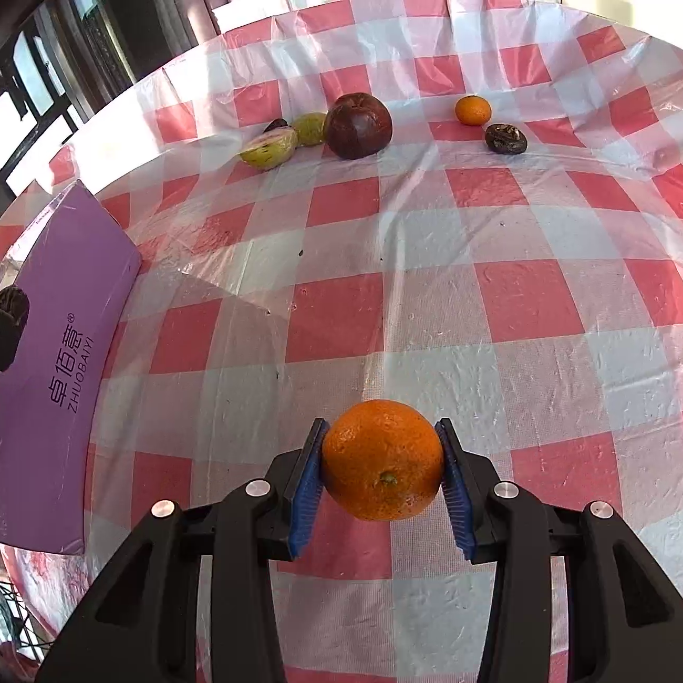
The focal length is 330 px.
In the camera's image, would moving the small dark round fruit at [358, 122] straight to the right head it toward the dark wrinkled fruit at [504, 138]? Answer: yes
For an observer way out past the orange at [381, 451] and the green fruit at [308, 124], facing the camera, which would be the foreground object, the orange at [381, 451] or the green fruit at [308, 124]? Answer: the green fruit
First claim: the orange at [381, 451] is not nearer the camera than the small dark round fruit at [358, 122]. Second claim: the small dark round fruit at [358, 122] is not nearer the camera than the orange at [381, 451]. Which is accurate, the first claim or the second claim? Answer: the second claim
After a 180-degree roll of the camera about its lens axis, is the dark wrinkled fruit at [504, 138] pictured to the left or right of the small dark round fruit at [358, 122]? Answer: left
